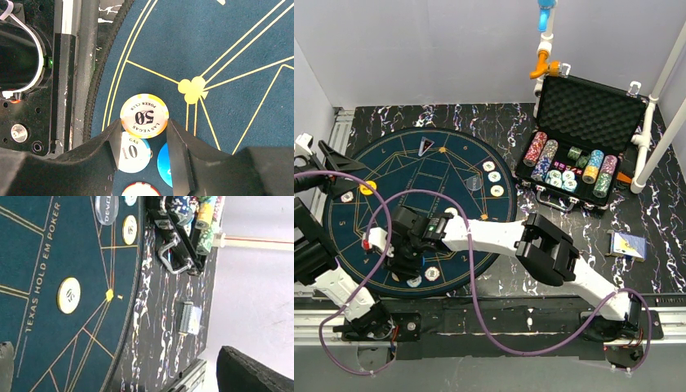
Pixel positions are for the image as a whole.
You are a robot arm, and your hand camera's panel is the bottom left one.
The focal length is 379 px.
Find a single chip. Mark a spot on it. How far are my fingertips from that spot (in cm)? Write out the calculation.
Where the fingertips would meet: at (112, 351), depth: about 14.9 cm
Single chip: at (69, 295), depth: about 41.8 cm
Forward = object depth - fingertip depth = 41.8 - 14.9 = 26.9 cm
Right of the fingertips: about -5.2 cm
Down from the fingertips: about -3.1 cm
Straight-line distance = sqrt(forward^2 + right^2 + down^2) = sqrt(26.9^2 + (-5.2)^2 + (-3.1)^2) = 27.6 cm
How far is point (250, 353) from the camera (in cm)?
106.3
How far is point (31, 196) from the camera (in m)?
0.342
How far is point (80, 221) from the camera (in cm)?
42.0
